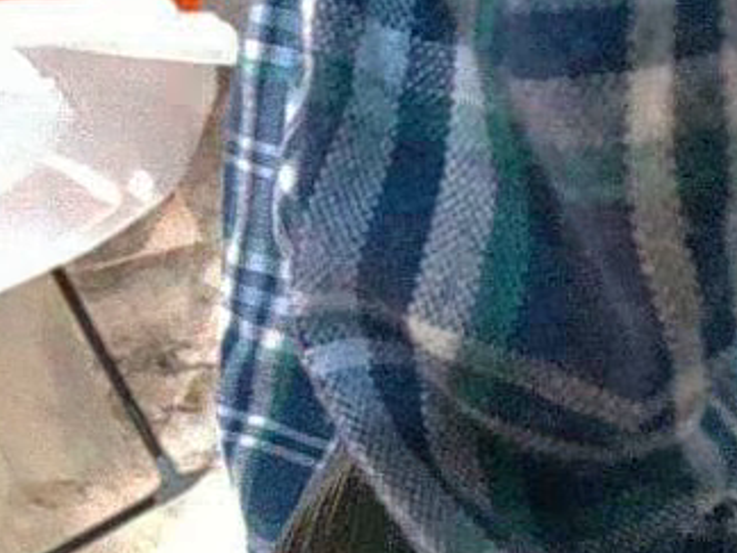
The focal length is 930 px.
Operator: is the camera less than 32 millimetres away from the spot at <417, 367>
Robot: No
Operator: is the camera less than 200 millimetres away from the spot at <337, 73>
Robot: Yes
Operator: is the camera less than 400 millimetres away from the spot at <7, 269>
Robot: No
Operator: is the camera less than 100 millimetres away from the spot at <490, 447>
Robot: Yes
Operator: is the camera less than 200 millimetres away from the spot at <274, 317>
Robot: Yes
